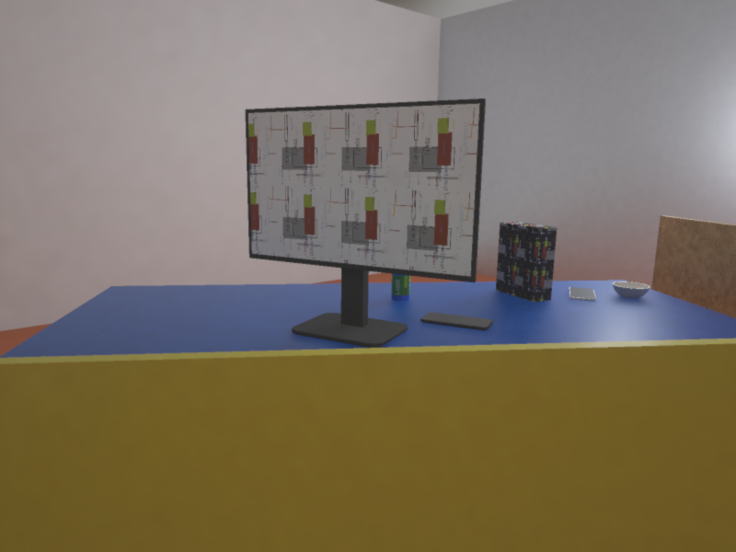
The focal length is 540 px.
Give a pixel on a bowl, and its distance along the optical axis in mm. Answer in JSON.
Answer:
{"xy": [630, 292], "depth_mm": 1524}

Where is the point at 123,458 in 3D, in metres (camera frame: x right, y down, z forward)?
(-0.274, 0.205, 0.608)

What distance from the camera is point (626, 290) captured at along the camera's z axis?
152.6 centimetres

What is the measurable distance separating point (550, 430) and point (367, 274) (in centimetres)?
59.5

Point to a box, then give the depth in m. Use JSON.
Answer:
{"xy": [525, 260], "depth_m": 1.503}

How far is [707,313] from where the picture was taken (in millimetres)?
1397

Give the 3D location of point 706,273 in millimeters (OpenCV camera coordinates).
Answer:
(995, -7, 1595)

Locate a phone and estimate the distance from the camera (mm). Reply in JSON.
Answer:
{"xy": [581, 293], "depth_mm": 1559}

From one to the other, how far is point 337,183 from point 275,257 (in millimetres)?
238

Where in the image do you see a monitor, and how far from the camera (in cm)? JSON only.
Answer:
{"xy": [366, 198], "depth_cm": 112.1}

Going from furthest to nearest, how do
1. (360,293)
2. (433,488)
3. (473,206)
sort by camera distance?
(360,293) > (473,206) > (433,488)

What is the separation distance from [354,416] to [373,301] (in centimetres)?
84.2

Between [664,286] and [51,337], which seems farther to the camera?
[664,286]

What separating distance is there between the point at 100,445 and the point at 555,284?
1439mm

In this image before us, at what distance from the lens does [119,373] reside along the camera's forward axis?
589mm

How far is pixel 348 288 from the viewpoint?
119.0 cm

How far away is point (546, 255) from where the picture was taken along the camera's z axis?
1.47m

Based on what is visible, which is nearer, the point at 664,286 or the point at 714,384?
the point at 714,384

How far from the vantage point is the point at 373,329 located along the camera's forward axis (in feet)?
3.85

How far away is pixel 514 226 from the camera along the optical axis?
1532 mm

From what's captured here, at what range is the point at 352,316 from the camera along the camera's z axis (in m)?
1.20
